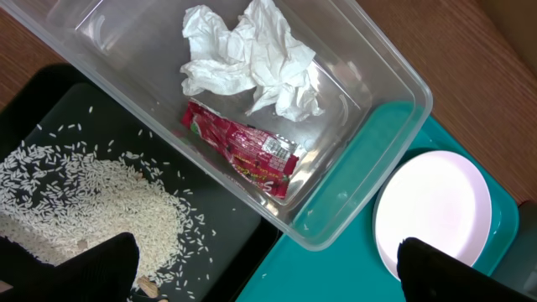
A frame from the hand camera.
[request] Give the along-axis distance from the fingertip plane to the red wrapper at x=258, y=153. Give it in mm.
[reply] 202 millimeters
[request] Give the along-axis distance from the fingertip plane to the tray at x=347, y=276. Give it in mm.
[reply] 179 millimeters
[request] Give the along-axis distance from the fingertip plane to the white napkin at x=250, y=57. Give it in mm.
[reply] 204 millimeters
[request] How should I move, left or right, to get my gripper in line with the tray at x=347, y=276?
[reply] right
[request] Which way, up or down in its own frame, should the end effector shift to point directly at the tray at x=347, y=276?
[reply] down
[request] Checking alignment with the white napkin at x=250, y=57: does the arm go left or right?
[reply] left
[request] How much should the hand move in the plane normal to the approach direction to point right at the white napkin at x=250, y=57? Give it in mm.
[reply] 18 millimeters to the left, 39 millimeters up
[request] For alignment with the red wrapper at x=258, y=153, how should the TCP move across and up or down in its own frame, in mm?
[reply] 13 millimeters to the left, 64 millimeters down
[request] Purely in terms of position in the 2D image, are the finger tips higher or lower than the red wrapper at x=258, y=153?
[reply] lower
